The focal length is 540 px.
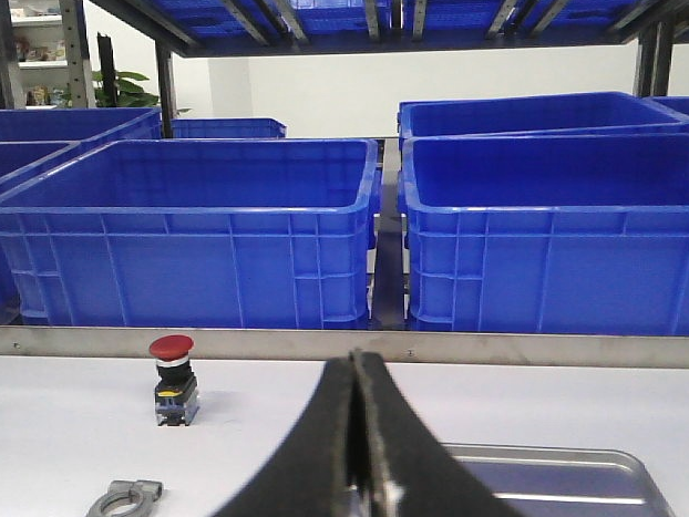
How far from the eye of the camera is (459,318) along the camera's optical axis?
1.954 feet

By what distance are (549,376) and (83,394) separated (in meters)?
0.479

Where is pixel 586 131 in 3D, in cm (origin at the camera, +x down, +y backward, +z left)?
(-18.6, -79.7, -35.3)

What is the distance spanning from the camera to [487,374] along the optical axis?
22.77 inches

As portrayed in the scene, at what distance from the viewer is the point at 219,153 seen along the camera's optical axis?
85.2cm

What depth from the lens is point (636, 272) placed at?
0.554 m

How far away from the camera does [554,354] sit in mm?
589

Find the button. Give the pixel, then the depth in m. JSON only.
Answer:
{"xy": [174, 378], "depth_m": 0.495}

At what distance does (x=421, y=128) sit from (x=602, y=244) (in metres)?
0.614

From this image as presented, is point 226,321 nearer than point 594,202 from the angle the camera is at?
Yes

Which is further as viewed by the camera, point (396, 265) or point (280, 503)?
point (396, 265)

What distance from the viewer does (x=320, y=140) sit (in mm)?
833

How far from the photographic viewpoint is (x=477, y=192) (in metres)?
0.837

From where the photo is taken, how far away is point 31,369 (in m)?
0.618

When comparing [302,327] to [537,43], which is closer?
[302,327]

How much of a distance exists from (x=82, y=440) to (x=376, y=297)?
343mm

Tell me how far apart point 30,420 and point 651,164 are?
0.839m

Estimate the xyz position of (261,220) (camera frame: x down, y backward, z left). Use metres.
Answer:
(-0.039, -0.567, 0.086)

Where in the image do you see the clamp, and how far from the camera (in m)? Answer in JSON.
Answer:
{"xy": [122, 502], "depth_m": 0.407}
